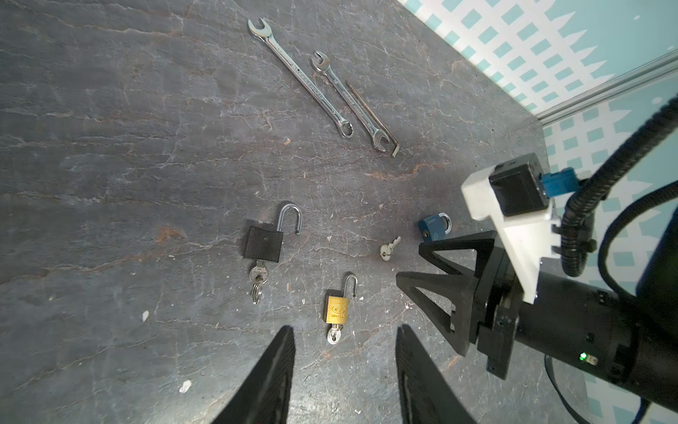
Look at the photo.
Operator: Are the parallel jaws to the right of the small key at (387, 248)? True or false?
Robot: false
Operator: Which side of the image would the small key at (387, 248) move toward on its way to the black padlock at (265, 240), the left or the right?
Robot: left
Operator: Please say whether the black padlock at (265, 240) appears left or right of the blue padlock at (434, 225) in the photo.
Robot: left
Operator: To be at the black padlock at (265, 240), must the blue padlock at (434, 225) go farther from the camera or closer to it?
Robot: closer
